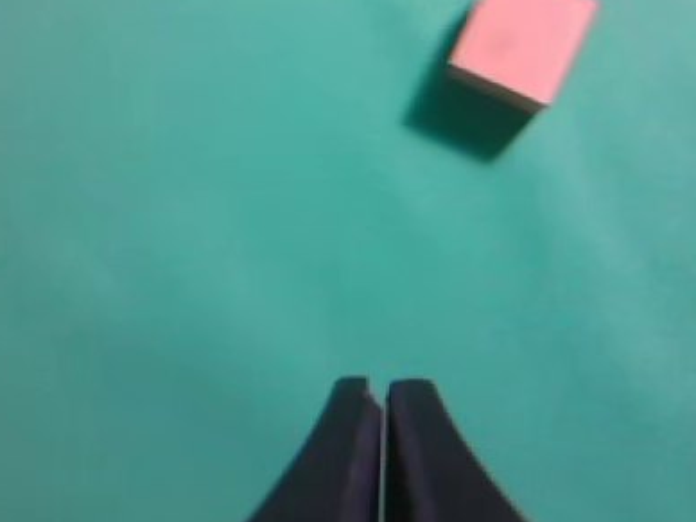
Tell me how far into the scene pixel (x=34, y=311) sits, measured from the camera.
0.270m
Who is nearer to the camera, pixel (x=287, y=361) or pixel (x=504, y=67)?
pixel (x=504, y=67)
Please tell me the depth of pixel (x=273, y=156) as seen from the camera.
0.262m
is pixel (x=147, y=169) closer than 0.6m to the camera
yep
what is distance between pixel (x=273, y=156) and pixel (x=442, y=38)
0.061m
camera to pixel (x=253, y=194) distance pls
0.263m
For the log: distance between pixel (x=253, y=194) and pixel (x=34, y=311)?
0.074m
